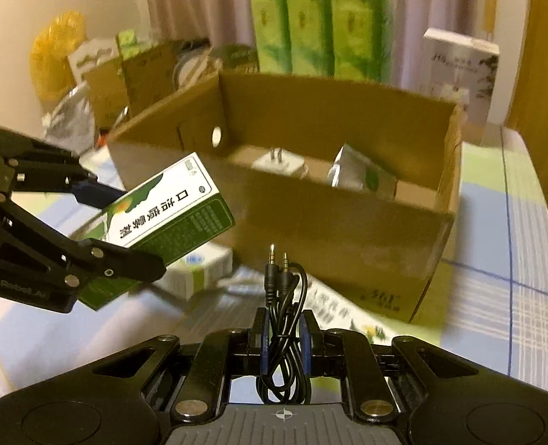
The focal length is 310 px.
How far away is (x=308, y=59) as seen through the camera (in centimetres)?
50.0

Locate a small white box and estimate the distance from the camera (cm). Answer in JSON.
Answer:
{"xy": [200, 270], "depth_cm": 26.2}

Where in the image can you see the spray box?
(166, 219)

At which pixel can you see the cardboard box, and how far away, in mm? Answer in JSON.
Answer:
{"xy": [327, 228], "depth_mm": 217}

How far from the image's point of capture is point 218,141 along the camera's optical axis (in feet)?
1.528

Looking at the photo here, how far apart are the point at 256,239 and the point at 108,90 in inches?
47.83

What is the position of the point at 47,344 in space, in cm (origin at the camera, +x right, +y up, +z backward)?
(-23.3, -12.0, -24.4)

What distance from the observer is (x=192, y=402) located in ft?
0.183

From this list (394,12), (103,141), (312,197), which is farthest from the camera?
(103,141)

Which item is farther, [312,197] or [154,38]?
[154,38]

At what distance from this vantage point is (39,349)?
237 millimetres

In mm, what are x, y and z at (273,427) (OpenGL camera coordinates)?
(0, -38, -50)

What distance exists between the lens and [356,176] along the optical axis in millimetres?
349

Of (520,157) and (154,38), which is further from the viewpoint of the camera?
(154,38)

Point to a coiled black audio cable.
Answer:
(282, 274)

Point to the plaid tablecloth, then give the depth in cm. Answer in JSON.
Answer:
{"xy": [508, 287], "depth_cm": 25.5}

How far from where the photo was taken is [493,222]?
0.328 m

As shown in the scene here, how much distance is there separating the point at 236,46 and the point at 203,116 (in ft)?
1.031

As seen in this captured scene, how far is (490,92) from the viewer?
40.0 cm

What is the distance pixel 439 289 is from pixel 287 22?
0.482 meters

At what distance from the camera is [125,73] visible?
1066 mm

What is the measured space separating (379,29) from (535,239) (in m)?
0.372
